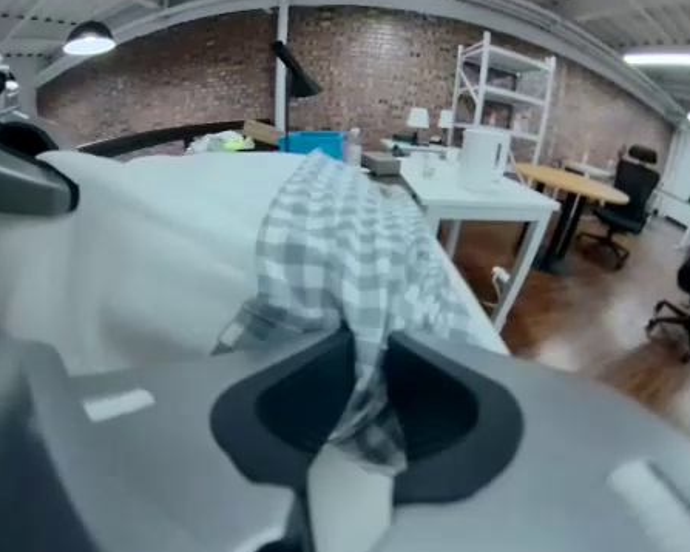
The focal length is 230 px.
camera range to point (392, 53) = 1.843m
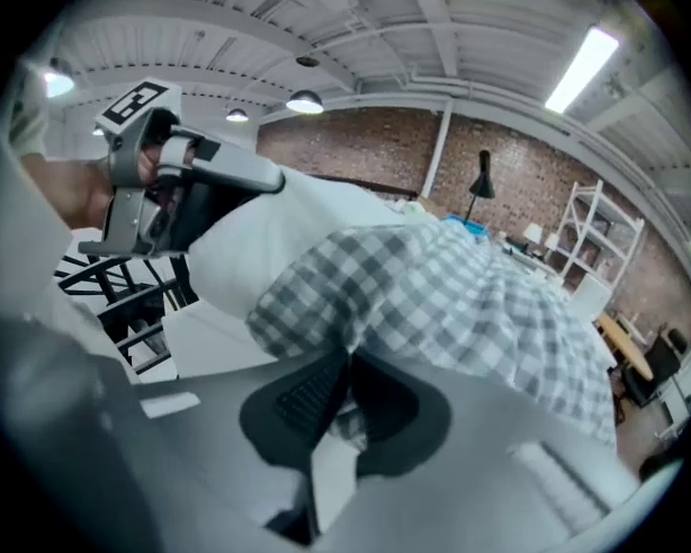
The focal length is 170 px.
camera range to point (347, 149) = 2.942m
